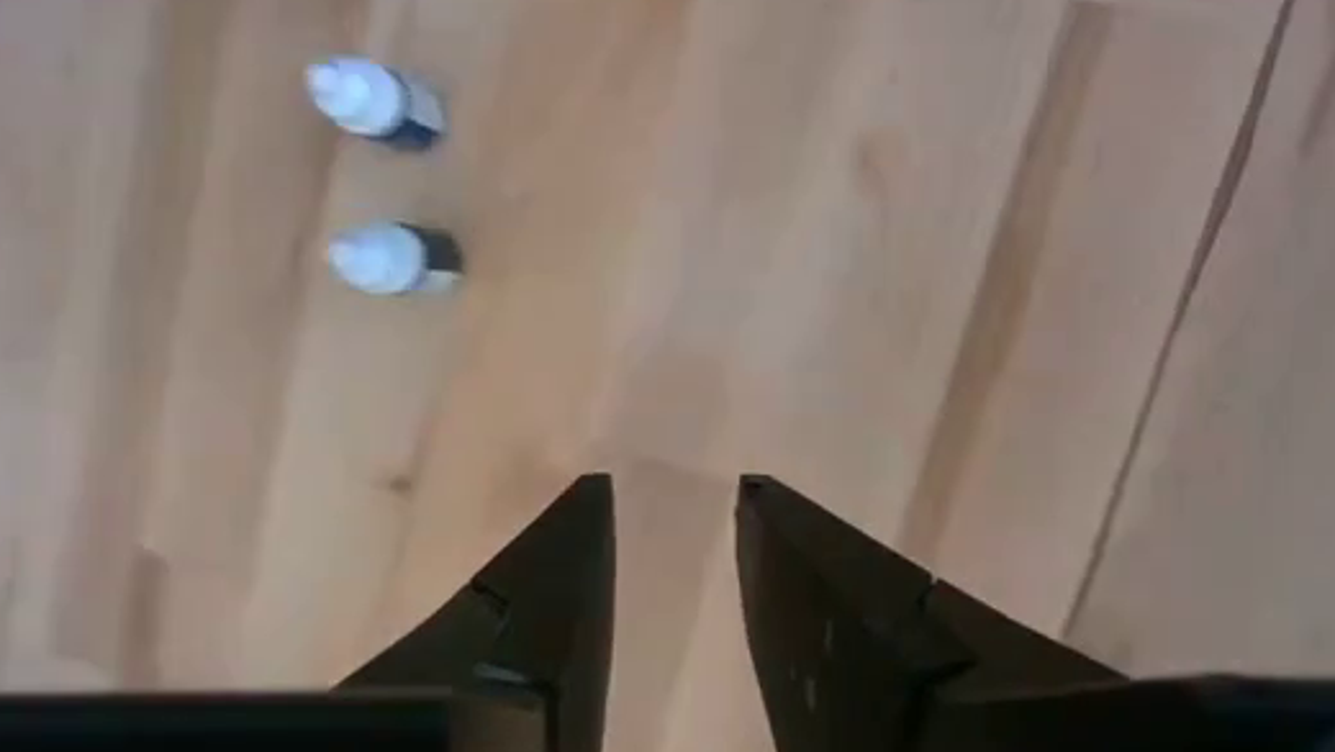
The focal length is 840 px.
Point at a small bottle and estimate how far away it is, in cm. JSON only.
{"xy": [373, 98], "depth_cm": 20.0}
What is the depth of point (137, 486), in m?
0.27
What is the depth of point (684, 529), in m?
0.22
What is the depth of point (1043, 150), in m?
0.20
